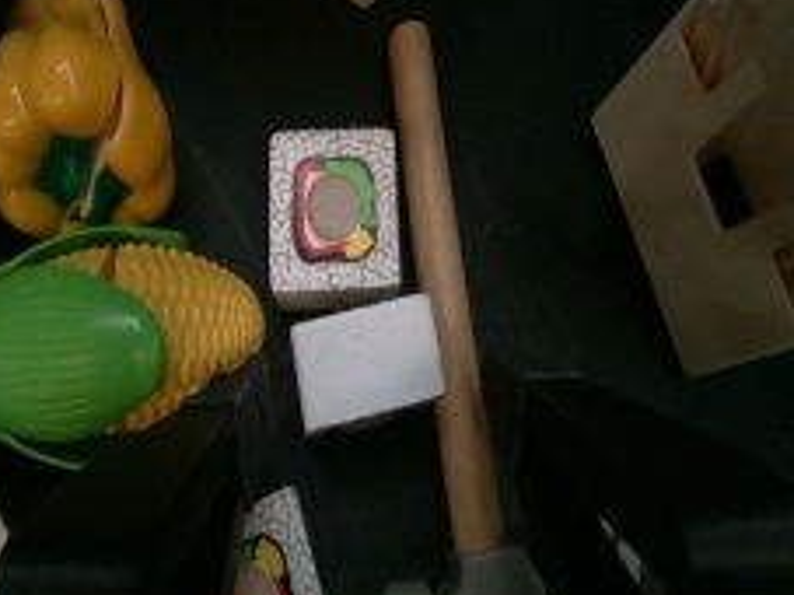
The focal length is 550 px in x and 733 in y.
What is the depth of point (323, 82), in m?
0.192
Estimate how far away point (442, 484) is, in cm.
17.1
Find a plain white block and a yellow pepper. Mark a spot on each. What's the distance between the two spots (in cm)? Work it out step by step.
Plain white block: pixel (365, 369), depth ~ 14.0 cm
Yellow pepper: pixel (68, 99), depth ~ 13.8 cm
Offset in the image plane ~ 9.1 cm
Depth offset = 14.0 - 13.8 = 0.2 cm
Total distance = sqrt(offset in the image plane**2 + depth offset**2) = sqrt(9.1**2 + 0.2**2) = 9.1 cm
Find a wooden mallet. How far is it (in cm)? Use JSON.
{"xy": [442, 281], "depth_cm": 16.7}
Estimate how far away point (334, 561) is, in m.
0.165
